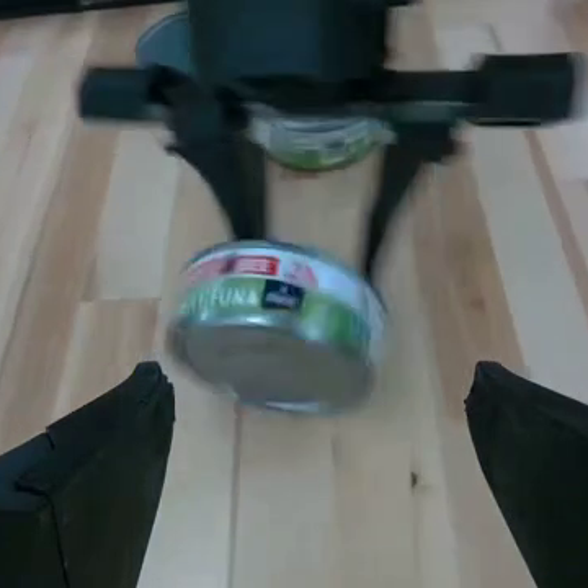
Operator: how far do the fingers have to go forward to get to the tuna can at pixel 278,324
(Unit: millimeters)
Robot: Something like 71 mm.
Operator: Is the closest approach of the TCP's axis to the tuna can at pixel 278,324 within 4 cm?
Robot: yep
